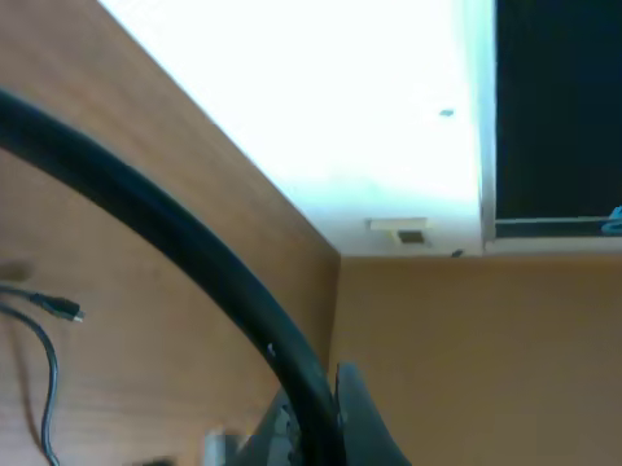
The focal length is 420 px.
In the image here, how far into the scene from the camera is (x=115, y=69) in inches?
18.58

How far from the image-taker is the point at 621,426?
0.79 meters

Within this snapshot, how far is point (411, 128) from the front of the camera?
1.924 feet

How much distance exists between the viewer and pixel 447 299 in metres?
0.99

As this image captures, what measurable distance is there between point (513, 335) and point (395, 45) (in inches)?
28.55

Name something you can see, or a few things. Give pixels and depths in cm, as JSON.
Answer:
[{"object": "plug", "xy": [62, 308], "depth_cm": 40.7}, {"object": "white wall", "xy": [342, 117], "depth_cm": 58.3}]

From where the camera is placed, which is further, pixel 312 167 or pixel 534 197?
pixel 534 197

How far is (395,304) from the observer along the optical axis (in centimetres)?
103.2

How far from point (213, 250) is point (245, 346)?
0.66m

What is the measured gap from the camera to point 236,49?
49.0 cm

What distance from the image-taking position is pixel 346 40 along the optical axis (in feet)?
1.50

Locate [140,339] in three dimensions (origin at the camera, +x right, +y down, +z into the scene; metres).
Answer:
(-0.196, 0.124, 0.494)

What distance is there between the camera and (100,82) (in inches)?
17.82

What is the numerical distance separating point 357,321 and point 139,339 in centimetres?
64.6

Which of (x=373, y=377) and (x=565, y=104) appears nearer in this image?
(x=565, y=104)

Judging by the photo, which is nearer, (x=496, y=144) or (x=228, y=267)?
(x=228, y=267)

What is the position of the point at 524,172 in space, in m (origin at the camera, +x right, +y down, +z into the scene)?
(0.373, -0.105, 0.716)

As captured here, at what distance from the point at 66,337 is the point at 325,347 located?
685mm
